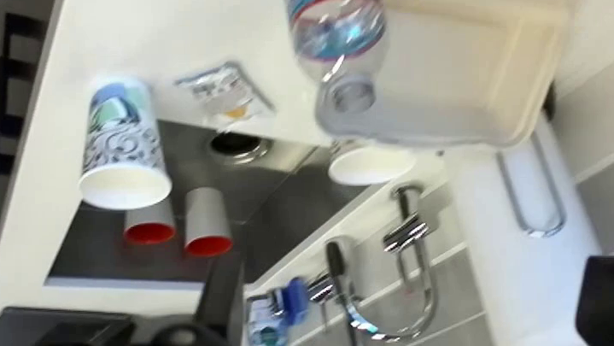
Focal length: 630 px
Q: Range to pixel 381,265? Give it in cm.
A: approximately 105.9 cm
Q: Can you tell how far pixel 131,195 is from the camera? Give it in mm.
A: approximately 619 mm
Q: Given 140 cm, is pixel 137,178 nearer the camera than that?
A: yes
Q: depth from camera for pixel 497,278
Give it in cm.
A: approximately 67.9 cm
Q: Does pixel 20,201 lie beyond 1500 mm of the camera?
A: no
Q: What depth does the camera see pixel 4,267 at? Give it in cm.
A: approximately 99.3 cm
